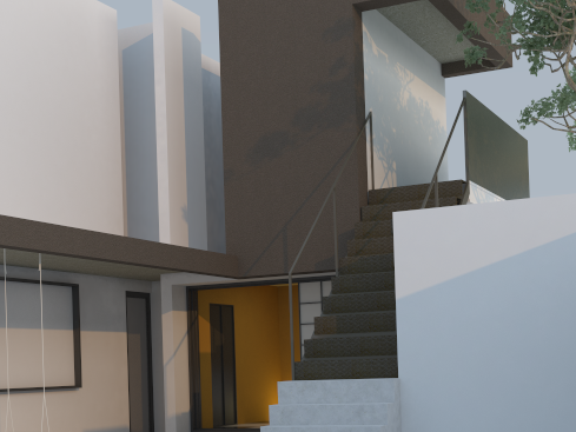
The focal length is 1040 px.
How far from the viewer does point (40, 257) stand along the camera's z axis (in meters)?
11.0

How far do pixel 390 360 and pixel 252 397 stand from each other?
5829 mm

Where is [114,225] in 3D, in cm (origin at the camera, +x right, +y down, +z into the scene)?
(-229, 12, 1379)

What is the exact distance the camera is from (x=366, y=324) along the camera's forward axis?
405 inches

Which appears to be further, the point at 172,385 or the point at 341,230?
the point at 172,385

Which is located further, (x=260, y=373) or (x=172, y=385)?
(x=260, y=373)

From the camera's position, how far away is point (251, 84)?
12.8 metres

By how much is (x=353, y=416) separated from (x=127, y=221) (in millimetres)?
6516

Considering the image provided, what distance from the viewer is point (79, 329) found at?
12653mm

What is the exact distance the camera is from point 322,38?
1249 centimetres

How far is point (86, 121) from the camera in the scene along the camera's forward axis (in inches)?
530

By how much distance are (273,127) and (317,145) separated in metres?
0.62

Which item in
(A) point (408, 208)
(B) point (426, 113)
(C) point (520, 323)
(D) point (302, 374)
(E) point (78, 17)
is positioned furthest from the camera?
(B) point (426, 113)

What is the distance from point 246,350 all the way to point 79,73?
4.57m

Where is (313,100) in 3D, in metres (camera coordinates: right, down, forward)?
(0.30, -1.33, 12.45)

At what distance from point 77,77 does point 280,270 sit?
3.66m

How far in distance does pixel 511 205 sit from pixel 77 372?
6026 millimetres

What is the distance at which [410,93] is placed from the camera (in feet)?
46.3

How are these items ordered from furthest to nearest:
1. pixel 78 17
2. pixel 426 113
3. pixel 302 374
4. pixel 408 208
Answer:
pixel 426 113 → pixel 78 17 → pixel 408 208 → pixel 302 374

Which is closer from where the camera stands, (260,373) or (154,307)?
(154,307)

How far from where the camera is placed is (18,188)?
12076 mm

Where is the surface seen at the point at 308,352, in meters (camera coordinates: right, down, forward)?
(0.20, 1.35, 10.23)

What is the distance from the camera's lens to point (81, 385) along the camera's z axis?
41.2 feet
